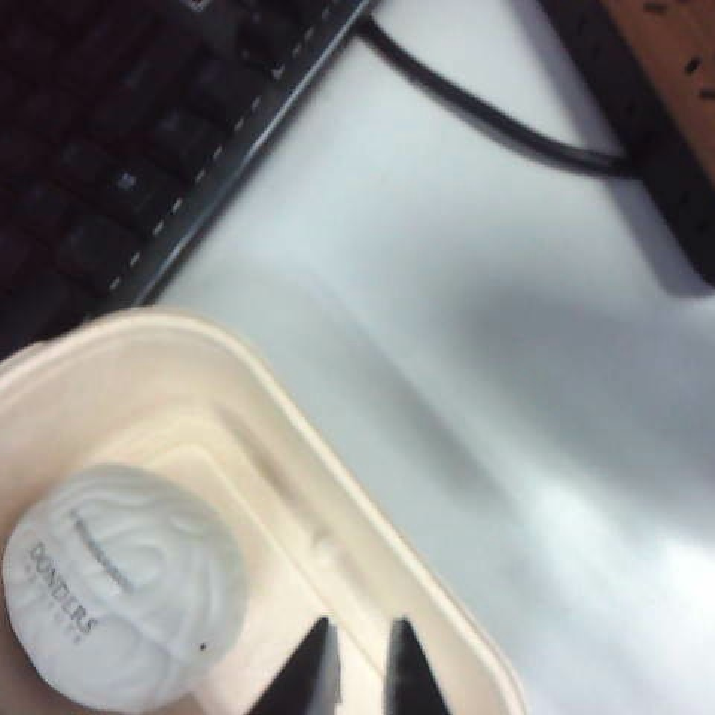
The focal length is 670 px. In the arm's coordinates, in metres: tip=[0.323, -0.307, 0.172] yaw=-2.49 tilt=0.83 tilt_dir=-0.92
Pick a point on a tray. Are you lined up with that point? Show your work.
Tray: at (432, 627)
Where the gripper would land if lowered vertically: (394, 605)
Gap right in the picture ~ 0.012 m
Gap up in the picture ~ -0.006 m
Picture right, in the arm's axes = (cos(yaw), sin(yaw)) = (cos(-2.49), sin(-2.49)) = (-0.795, -0.606)
Picture up, in the arm's axes = (-sin(yaw), cos(yaw)) = (0.606, -0.795)
Move = gap right * picture right + gap up * picture up = 0.012 * (-0.795, -0.606) + (-0.006) * (0.606, -0.795) = (-0.013, -0.003) m
Goal = tip + move = (0.323, -0.307) + (-0.013, -0.003) = (0.310, -0.310) m
Length of the move = sqrt((-0.013)**2 + (-0.003)**2) = 0.013 m
Lined up (within 0.02 m)? 0.013 < 0.02, so yes
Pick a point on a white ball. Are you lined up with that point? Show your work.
White ball: at (122, 602)
Where the gripper would land if lowered vertically: (394, 605)
Gap right in the picture ~ -0.068 m
Gap up in the picture ~ -0.001 m
Picture right, in the arm's axes = (cos(yaw), sin(yaw)) = (cos(-2.49), sin(-2.49)) = (-0.795, -0.606)
Picture up, in the arm's axes = (-sin(yaw), cos(yaw)) = (0.606, -0.795)
Move = gap right * picture right + gap up * picture up = -0.068 * (-0.795, -0.606) + (-0.001) * (0.606, -0.795) = (0.053, 0.042) m
Goal = tip + move = (0.323, -0.307) + (0.053, 0.042) = (0.376, -0.265) m
Length of the move = sqrt(0.053**2 + 0.042**2) = 0.068 m
Lined up (within 0.02 m)? 0.068 >= 0.02, so no
